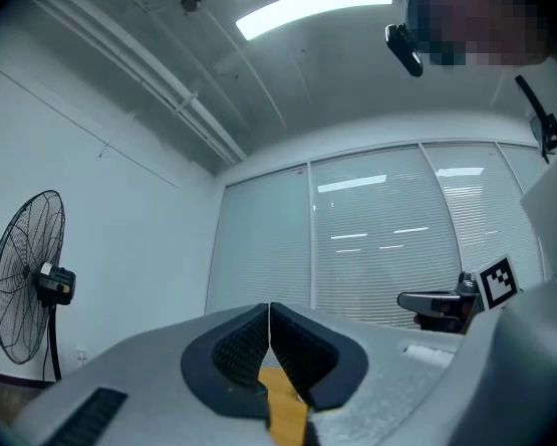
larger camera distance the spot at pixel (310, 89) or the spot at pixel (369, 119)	The spot at pixel (310, 89)
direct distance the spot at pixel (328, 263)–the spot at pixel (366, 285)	0.318 m
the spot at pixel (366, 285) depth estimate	0.937 m
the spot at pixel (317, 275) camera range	1.105 m
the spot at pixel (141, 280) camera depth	1.004 m
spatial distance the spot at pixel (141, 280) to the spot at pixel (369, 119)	2.870 m
